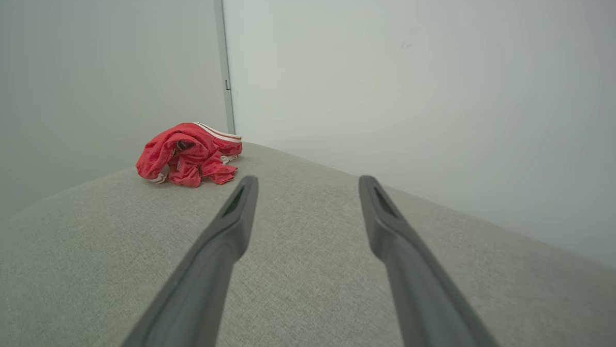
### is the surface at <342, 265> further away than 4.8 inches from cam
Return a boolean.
true

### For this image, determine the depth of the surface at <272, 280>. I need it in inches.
about 10.3 inches

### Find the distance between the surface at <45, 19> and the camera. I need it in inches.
about 20.7 inches

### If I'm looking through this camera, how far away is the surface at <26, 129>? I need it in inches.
about 21.8 inches

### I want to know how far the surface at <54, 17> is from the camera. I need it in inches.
about 21.1 inches

